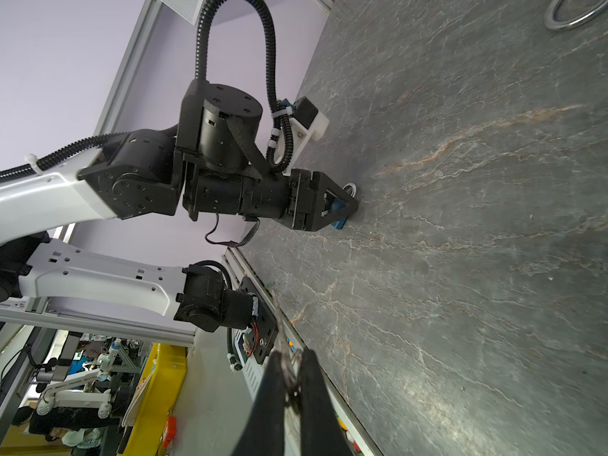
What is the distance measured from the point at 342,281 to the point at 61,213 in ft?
1.028

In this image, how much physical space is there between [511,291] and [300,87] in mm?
665

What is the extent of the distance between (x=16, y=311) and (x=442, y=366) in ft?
2.741

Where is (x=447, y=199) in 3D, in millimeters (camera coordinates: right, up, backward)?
(137, 27, -255)

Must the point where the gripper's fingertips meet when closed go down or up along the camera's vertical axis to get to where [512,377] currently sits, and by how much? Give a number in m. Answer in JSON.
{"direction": "down", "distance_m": 0.045}

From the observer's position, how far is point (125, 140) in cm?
24.7

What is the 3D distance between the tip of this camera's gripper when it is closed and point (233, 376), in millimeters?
476

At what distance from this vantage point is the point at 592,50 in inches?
7.79

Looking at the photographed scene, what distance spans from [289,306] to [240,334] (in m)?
0.177

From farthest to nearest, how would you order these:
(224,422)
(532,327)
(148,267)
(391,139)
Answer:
1. (224,422)
2. (148,267)
3. (391,139)
4. (532,327)

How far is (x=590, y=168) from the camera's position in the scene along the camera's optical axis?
0.180 meters

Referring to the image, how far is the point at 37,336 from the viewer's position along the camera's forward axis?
0.672 m

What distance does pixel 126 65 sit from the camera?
54.6 cm

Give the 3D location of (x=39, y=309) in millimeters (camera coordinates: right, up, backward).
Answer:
(-621, -179, -573)

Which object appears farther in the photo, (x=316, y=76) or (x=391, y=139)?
(x=316, y=76)

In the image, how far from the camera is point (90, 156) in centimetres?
23.4

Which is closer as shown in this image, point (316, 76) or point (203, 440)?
point (203, 440)

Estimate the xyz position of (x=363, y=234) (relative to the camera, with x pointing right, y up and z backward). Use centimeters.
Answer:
(7.4, -0.7, -33.2)

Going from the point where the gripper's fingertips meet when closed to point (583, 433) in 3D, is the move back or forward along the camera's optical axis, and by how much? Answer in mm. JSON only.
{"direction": "forward", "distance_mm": 56}

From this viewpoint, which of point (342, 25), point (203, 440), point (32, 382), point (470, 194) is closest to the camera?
point (470, 194)

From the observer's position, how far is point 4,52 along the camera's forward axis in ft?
1.549

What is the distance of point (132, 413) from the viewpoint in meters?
0.661

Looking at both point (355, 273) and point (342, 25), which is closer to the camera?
point (355, 273)

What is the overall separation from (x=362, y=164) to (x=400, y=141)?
0.062m

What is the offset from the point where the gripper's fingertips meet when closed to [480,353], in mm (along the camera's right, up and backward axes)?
(135, -39, -103)

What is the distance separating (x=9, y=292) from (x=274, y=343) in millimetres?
347

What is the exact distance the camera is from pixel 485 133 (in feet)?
0.802
